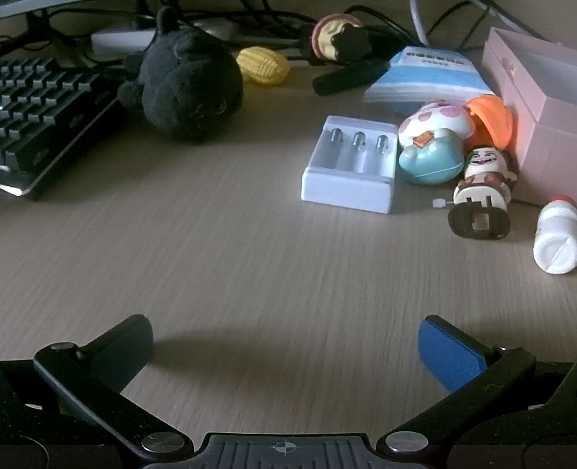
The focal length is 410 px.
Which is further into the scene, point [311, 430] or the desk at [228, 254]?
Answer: the desk at [228, 254]
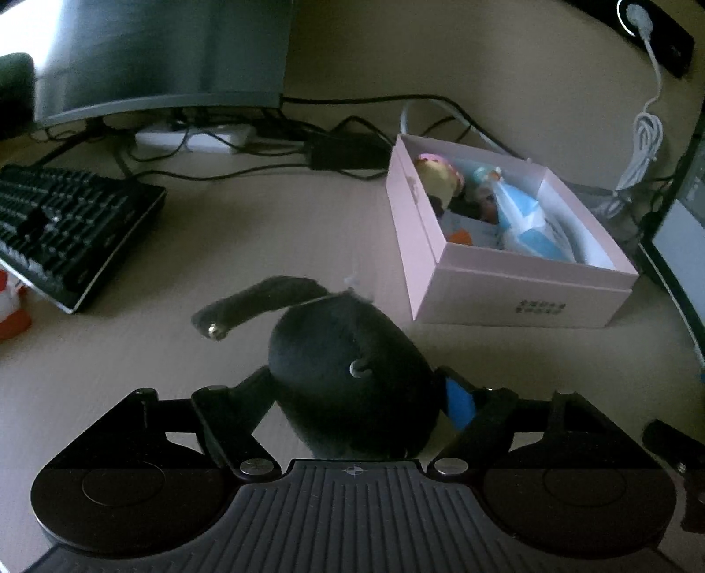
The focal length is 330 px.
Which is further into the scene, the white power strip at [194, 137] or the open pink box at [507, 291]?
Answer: the white power strip
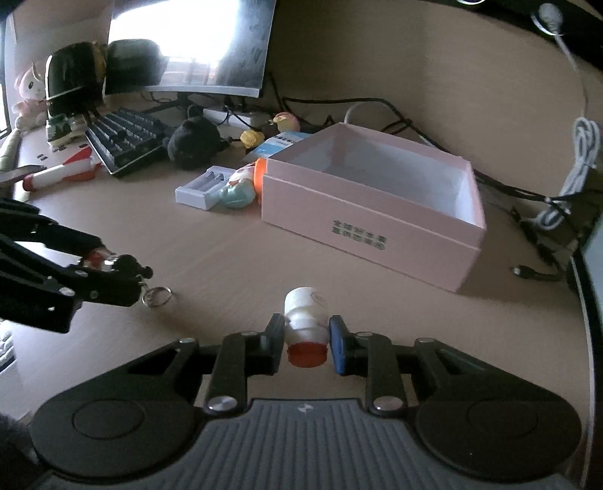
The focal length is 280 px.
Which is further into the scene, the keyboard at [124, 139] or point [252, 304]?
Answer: the keyboard at [124, 139]
